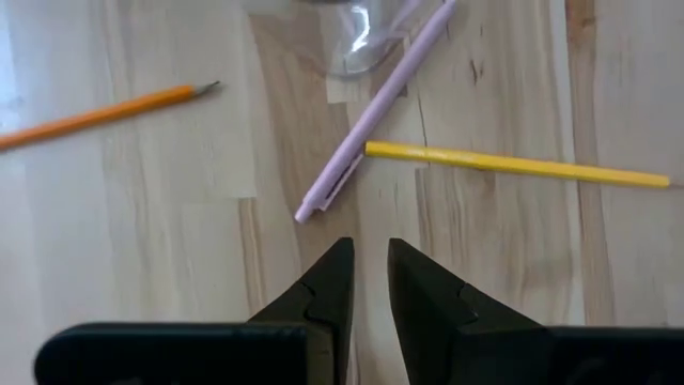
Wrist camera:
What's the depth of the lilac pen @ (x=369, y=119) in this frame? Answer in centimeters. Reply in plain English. The lilac pen @ (x=369, y=119) sits 18.9 centimeters from the camera.
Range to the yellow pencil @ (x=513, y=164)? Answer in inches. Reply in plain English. Looking through the camera, the yellow pencil @ (x=513, y=164) is about 7.3 inches away.
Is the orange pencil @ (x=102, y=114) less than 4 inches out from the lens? No
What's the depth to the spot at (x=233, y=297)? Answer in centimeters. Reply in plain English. From the viewpoint of this photo, the spot at (x=233, y=297) is 19.8 centimeters away.
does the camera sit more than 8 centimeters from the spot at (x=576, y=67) Yes
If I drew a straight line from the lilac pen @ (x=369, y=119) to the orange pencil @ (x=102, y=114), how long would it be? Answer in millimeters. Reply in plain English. The lilac pen @ (x=369, y=119) and the orange pencil @ (x=102, y=114) sit about 152 millimeters from each other.
